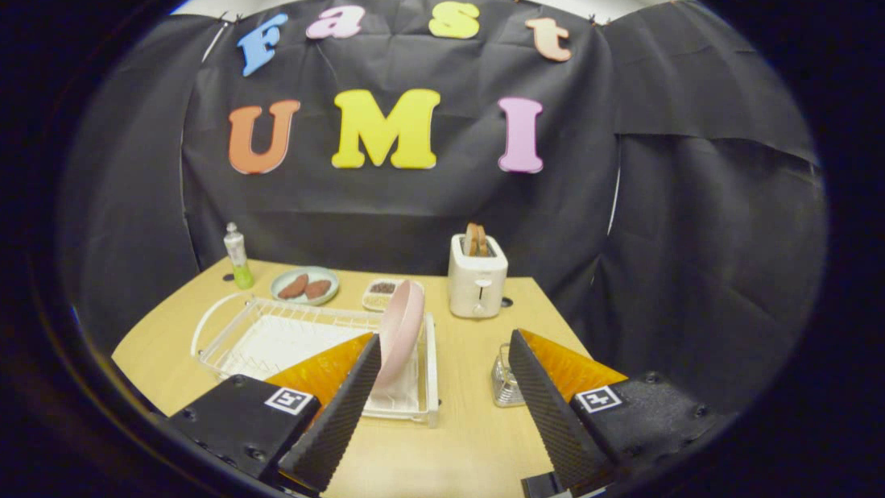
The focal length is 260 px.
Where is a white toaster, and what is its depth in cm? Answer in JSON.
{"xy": [477, 273], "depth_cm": 55.4}
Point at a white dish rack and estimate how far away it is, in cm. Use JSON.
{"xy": [280, 331], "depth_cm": 42.3}
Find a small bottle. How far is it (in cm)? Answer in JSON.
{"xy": [233, 238], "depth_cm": 52.5}
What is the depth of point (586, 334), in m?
0.938
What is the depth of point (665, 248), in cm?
61.2
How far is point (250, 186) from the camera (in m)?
0.736
